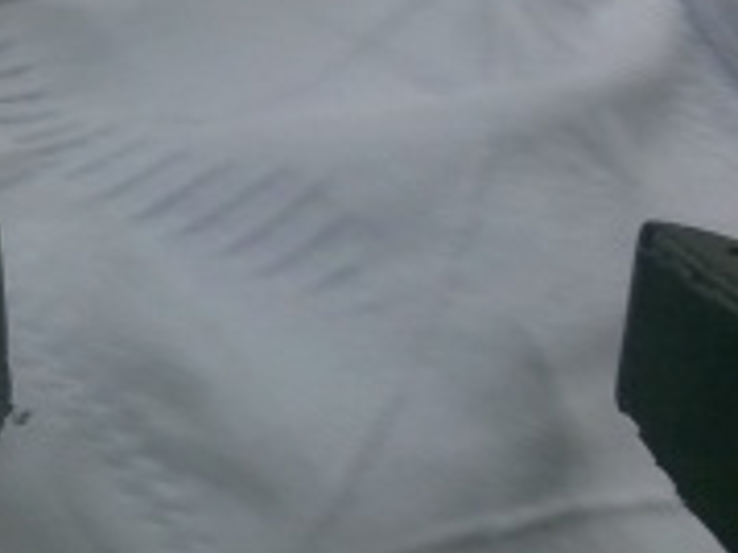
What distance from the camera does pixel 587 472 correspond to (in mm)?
143

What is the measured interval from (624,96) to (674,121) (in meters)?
0.015

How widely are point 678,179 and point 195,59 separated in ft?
0.312

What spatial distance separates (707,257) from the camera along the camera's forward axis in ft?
0.306

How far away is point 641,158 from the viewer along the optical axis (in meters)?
0.179

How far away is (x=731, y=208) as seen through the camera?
0.179 metres

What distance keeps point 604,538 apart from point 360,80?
87 millimetres

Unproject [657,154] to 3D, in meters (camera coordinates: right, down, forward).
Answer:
(0.055, -0.024, 0.182)

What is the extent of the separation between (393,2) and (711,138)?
6.9 centimetres

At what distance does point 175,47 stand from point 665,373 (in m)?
0.108

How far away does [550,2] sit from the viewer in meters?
0.182

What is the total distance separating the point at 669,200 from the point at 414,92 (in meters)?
0.053

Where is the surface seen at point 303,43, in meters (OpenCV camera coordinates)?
(-0.013, -0.045, 0.169)

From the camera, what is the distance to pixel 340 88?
16.5 cm

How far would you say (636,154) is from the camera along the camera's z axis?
17.9cm

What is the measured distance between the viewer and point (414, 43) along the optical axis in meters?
0.172

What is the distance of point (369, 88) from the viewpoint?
16.6 centimetres

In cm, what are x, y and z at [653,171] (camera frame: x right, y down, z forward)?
(5.3, -2.0, 18.0)
